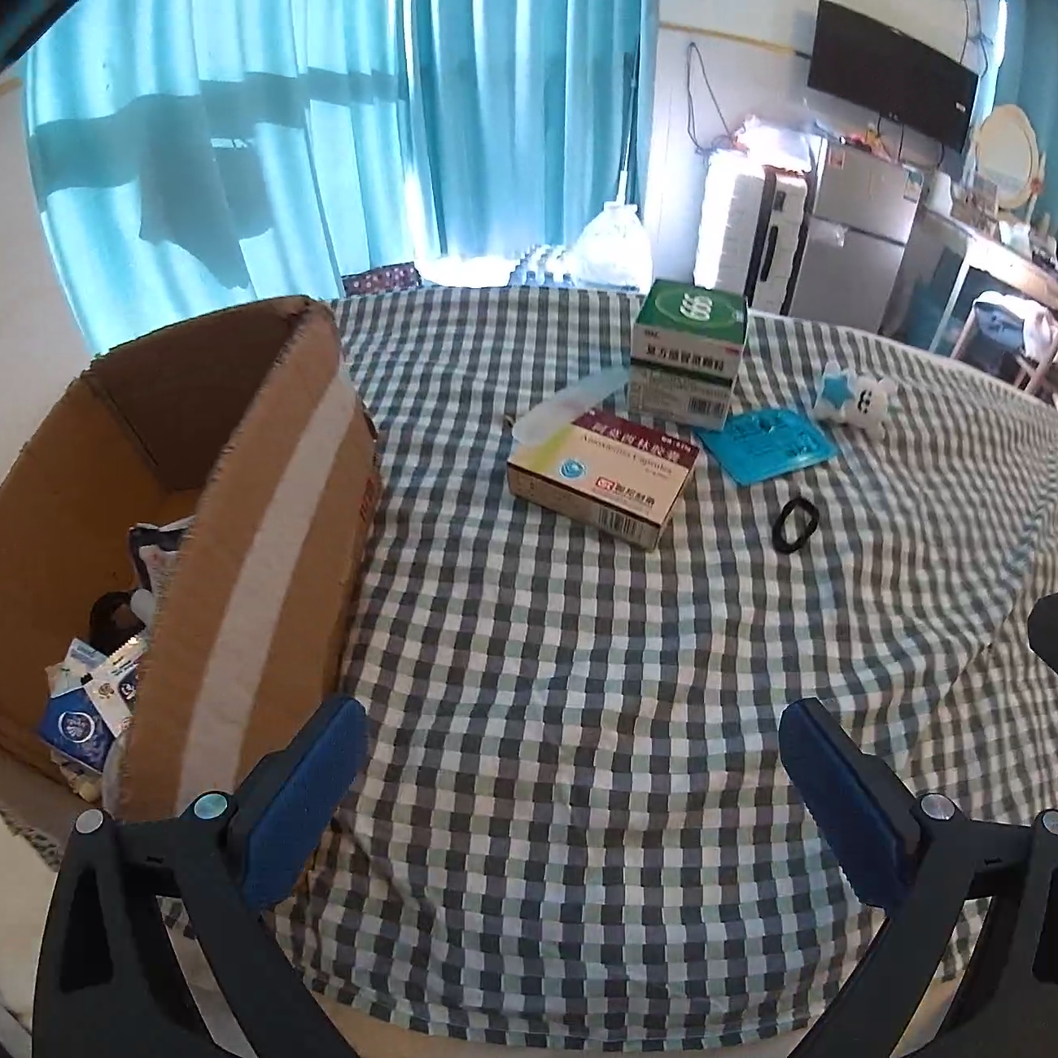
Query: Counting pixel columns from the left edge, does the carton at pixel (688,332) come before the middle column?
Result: No
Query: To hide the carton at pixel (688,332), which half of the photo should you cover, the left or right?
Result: Right
